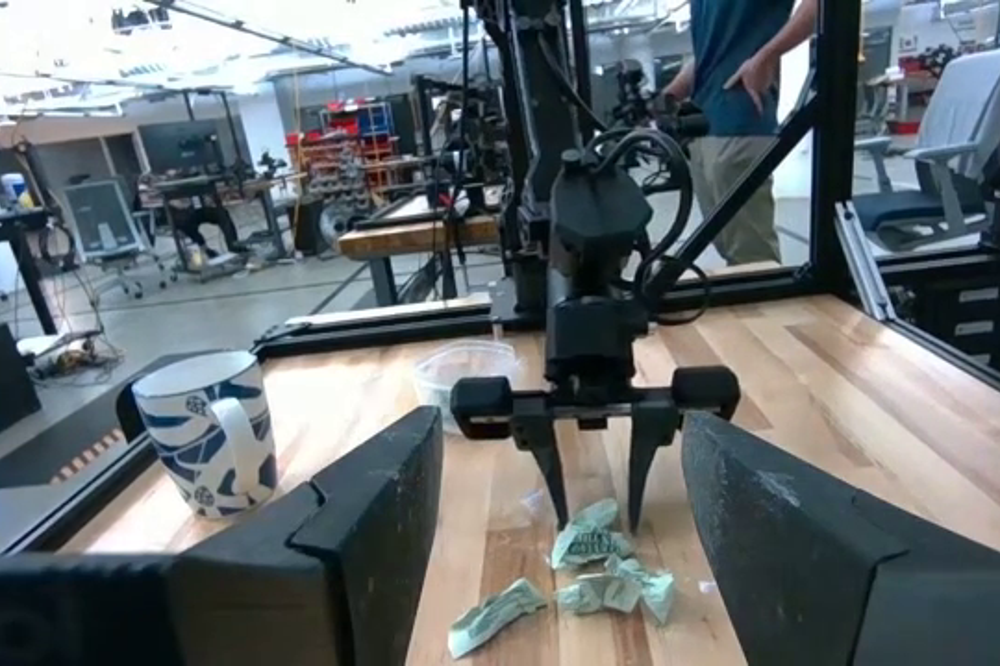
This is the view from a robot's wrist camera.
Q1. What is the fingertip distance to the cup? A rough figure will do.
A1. 38 cm

